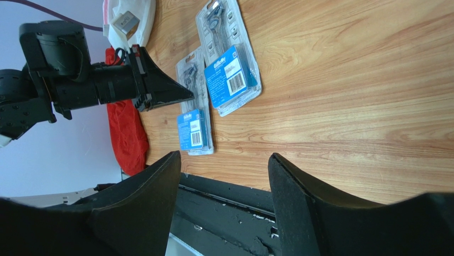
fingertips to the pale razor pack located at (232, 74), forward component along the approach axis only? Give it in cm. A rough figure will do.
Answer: 19 cm in the pointing direction.
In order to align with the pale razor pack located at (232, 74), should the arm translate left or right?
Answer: Hmm, right.
